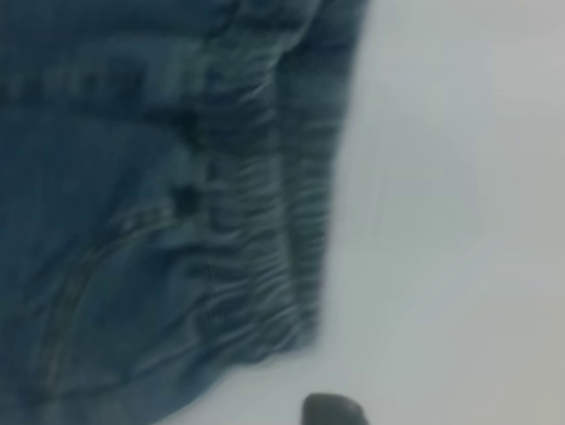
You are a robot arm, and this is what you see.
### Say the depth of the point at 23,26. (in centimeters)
48.1 centimeters

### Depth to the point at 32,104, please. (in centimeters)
46.3 centimeters

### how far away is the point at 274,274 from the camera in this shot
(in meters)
0.410 meters

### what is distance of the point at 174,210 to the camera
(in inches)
16.8 inches

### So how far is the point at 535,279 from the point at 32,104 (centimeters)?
25.9 centimeters

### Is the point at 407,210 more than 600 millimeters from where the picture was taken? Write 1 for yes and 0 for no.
0

